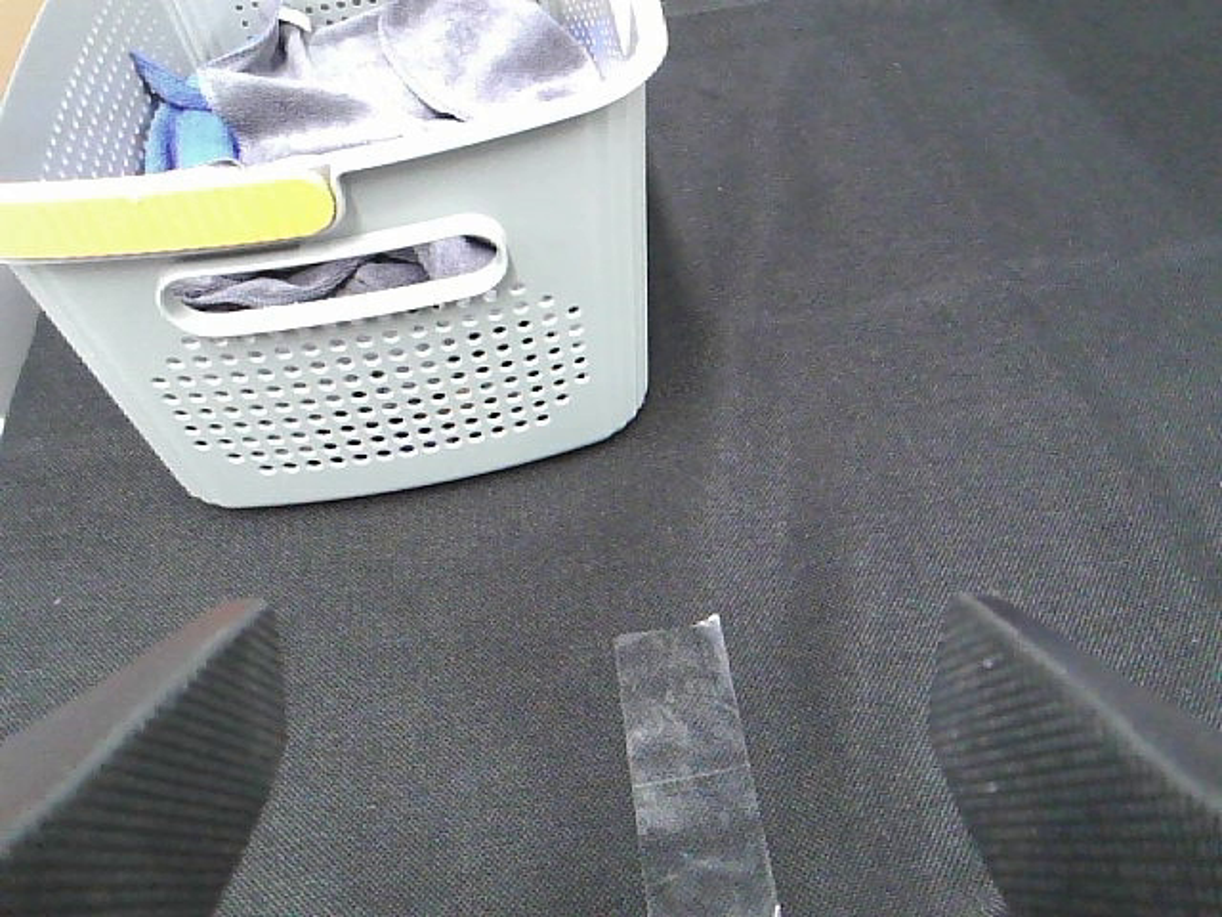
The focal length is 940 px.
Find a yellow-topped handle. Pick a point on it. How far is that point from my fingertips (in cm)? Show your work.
Where the fingertips would meet: at (606, 664), depth ≈ 12.1 cm
Yellow-topped handle: at (172, 209), depth ≈ 30.2 cm
Forward = object depth - fingertip depth = 30.2 - 12.1 = 18.1 cm
Right of the fingertips ≈ -13.8 cm
Down from the fingertips ≈ -9.8 cm
Distance = sqrt(forward^2 + right^2 + down^2) = sqrt(18.1^2 + (-13.8)^2 + (-9.8)^2) = 24.8 cm
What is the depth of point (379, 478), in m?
0.434
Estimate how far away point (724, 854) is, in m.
0.338
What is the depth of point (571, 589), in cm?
41.1
